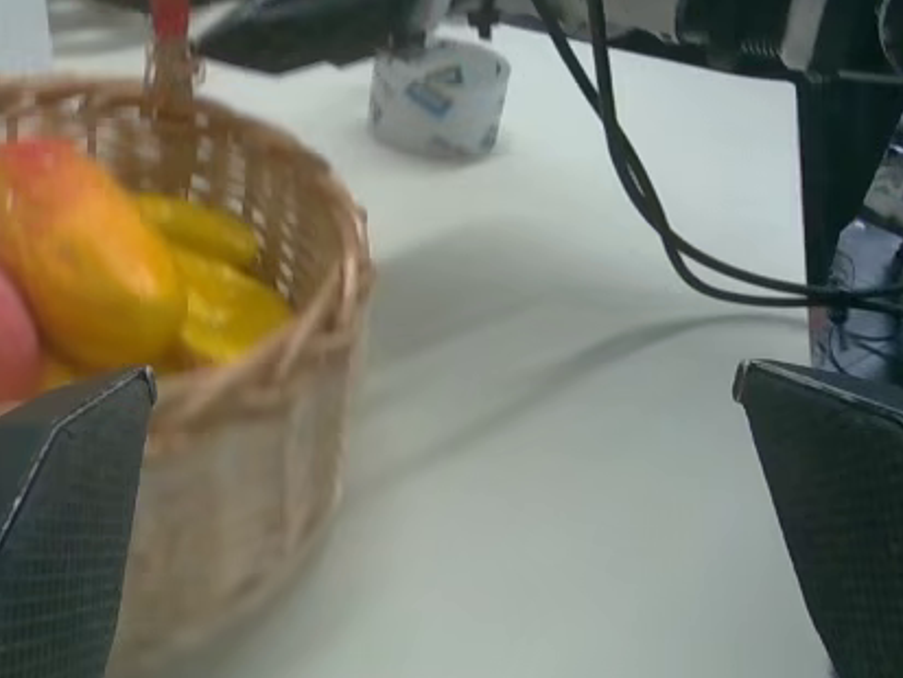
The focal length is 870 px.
[request] Jaw opening for the mango at (95, 272) (centimeters)? Answer in JSON.
[reply] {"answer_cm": 4.5}
[request] The mango at (95, 272) from the round tan woven wicker basket at (241, 480), distance (centimeters)? Answer in JSON.
[reply] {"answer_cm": 10.2}
[request] What depth does the camera see the round tan woven wicker basket at (centimeters)? Answer in JSON.
[reply] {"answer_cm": 20.6}
